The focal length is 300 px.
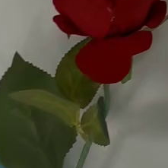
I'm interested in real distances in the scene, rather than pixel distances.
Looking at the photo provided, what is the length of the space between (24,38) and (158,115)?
0.140m

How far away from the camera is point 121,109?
0.257 m

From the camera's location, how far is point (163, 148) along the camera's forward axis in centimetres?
24.8

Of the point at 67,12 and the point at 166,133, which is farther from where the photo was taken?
the point at 166,133

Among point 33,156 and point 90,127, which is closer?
point 90,127

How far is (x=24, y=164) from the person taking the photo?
0.823ft

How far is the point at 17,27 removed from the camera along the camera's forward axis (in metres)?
0.285

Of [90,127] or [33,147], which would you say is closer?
[90,127]

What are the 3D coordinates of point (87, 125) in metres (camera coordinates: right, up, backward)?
(0.003, -0.030, -0.210)

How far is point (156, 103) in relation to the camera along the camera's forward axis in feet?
0.806

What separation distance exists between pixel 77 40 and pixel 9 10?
2.94 inches

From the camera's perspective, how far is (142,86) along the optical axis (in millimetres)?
248

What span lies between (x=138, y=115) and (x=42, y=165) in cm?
9.6

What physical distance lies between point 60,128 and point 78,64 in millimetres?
87

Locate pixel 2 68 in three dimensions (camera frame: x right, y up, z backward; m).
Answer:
(-0.081, 0.015, -0.298)

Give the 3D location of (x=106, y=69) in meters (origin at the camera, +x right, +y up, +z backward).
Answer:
(0.014, 0.009, -0.192)

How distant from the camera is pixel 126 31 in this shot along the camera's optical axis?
7.88 inches

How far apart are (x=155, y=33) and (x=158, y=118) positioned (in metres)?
0.067

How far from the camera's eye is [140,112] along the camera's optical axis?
0.824ft

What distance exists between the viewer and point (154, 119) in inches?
9.74

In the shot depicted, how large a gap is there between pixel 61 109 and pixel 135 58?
7.3cm
